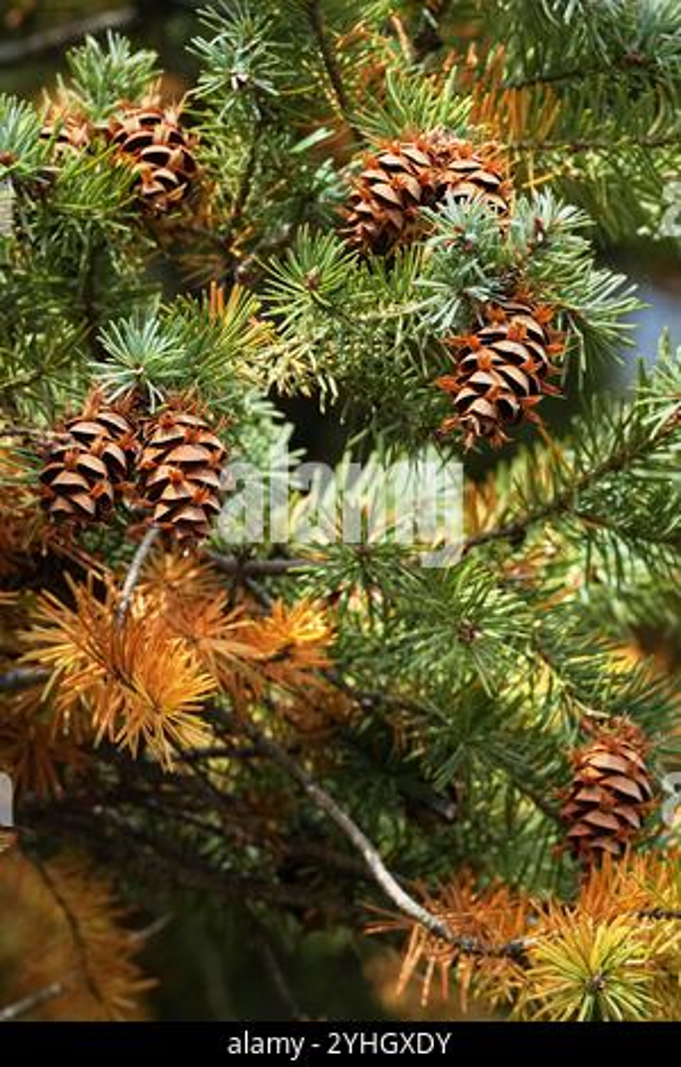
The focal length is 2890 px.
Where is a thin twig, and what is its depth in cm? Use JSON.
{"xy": [371, 850], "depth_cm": 119.7}
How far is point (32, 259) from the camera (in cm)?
119.5
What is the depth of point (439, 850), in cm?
131.0
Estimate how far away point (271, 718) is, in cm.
129.2
